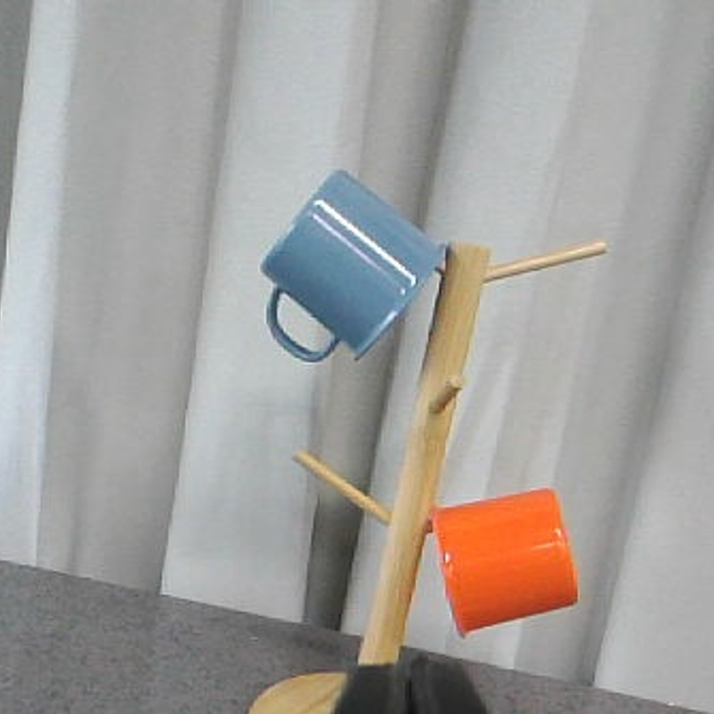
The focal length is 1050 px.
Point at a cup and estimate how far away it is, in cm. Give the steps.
Location: (352, 261)
Endpoints: (284, 235), (392, 319)
Apparent span = sqrt((392 - 284)**2 + (319 - 235)**2) = 137 px
Actual span ~ 6.5 cm
Distance from the camera = focal length * actual span / apparent span = 1050 * 6.5 / 137 = 49.8 cm
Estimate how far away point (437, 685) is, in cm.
10.6
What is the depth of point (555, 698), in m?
0.71
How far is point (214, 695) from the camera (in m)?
0.62
